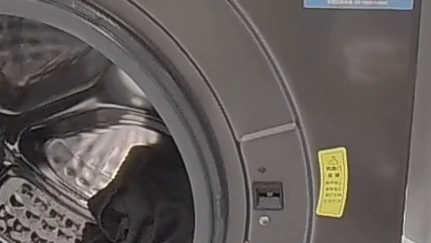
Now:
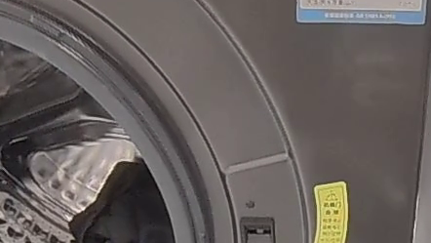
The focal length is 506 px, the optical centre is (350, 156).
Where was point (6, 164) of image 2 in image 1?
[23, 151]
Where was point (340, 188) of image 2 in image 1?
[341, 153]
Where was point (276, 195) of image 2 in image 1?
[285, 161]
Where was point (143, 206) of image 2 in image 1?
[158, 185]
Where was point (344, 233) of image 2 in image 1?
[344, 195]
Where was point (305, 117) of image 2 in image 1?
[311, 90]
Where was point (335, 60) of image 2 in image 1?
[337, 40]
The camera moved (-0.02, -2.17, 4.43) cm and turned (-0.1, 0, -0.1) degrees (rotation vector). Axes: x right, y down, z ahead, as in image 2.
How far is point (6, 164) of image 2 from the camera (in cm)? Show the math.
Same point in image 1: (23, 151)
Lens distortion: too large to triangulate
Depth ≈ 62.1 cm
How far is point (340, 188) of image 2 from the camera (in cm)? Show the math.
Same point in image 1: (341, 153)
Lens distortion: small
Without the rotation = (341, 153) rotated by (0.1, 0, 0.1) degrees = (341, 152)
Parallax in y = 152 − 188 = -36 px
Pixels from centre = 152 − 156 = -4 px
Depth = (focal length × move down − pixels from centre × move ahead) ÷ parallax = (506 × (-2.17) − (-4) × 4.43) ÷ (-36) = (-1098.02 − (-17.72)) ÷ (-36) = -1080.3 ÷ (-36) = 30.0 cm
